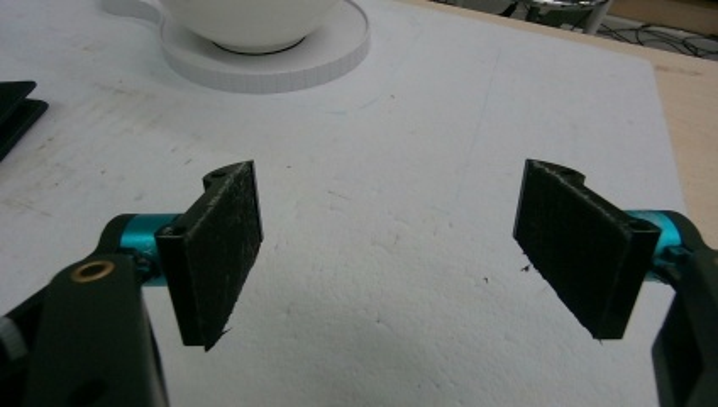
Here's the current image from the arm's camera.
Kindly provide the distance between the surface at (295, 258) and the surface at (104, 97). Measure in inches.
7.4 in
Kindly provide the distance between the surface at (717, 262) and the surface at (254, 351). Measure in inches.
5.5 in
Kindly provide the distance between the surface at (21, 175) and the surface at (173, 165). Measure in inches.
3.1 in
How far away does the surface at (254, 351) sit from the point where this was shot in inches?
The surface at (254, 351) sits about 5.6 in away.
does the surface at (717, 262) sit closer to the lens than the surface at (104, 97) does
Yes.
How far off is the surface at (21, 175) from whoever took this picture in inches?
It's about 7.7 in away.
